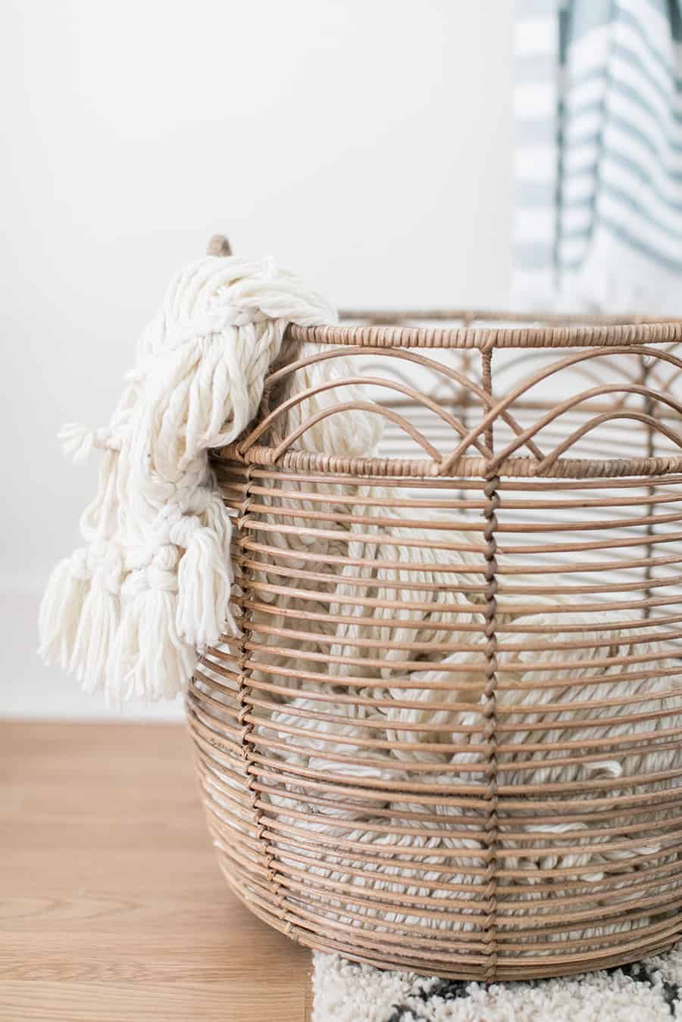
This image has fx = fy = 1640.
depth to the white knit blanket: 95.4 cm
the spot at x=184, y=576 distance from lens: 94.2 cm
the white knit blanket seen at x=172, y=481–the spot at x=184, y=576 distance: 5.7 cm
3D distance between the spot at x=162, y=576 and the spot at x=234, y=789: 16.0 cm
depth to the spot at x=342, y=340: 92.4 cm
the spot at x=162, y=576 depth value: 95.5 cm
